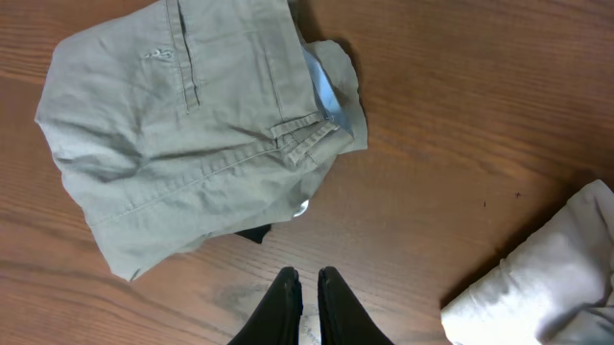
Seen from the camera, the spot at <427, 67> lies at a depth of 375 millimetres.
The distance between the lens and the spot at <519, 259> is 329 millimetres.
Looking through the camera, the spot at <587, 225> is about 320 millimetres away.
